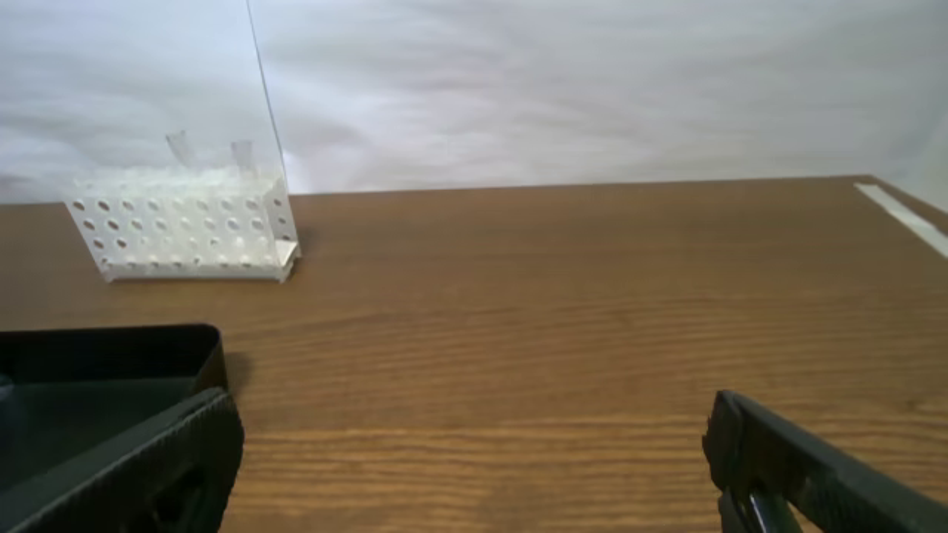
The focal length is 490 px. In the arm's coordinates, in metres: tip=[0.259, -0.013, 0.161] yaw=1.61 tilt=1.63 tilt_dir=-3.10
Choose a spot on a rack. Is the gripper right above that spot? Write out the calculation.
Rack: at (187, 222)
Where the gripper would land: below the image
Offset right in the image ≈ -0.278 m
Offset up in the image ≈ 0.303 m
Image right, in the arm's axes = (cos(yaw), sin(yaw)) = (cos(1.61), sin(1.61)) = (-0.039, 0.999)
Image up, in the arm's axes = (-sin(yaw), cos(yaw)) = (-0.999, -0.039)
Move = offset right * image right + offset up * image up = -0.278 * (-0.039, 0.999) + 0.303 * (-0.999, -0.039) = (-0.292, -0.290) m
Goal = tip + move = (0.259, -0.013) + (-0.292, -0.290) = (-0.033, -0.303) m
Length of the move = sqrt((-0.292)^2 + (-0.290)^2) = 0.412 m
Lined up (within 0.02 m)? 0.412 >= 0.02, so no
